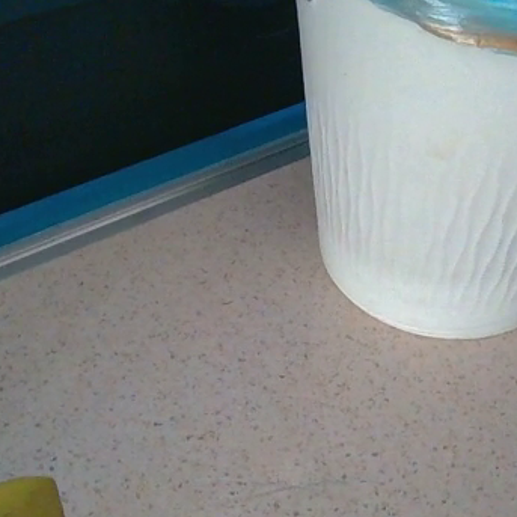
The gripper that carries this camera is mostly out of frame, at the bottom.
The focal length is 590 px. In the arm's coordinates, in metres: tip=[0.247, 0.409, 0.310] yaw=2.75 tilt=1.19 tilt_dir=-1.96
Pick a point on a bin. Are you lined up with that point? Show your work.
Bin: at (466, 175)
Going straight down, the gripper lands: below the image
Offset right in the image ≈ 0.089 m
Offset up in the image ≈ 0.233 m
Image right, in the arm's axes = (cos(yaw), sin(yaw)) = (cos(2.75), sin(2.75)) = (-0.924, 0.382)
Image up, in the arm's axes = (-sin(yaw), cos(yaw)) = (-0.382, -0.924)
Move = offset right × image right + offset up × image up = 0.089 × (-0.924, 0.382) + 0.233 × (-0.382, -0.924) = (-0.171, -0.181) m
New position = tip + move = (0.247, 0.409) + (-0.171, -0.181) = (0.076, 0.228) m
Distance to move = √((-0.171)² + (-0.181)²) = 0.249 m
Lined up (within 0.02 m)? 0.249 ≥ 0.02, so no
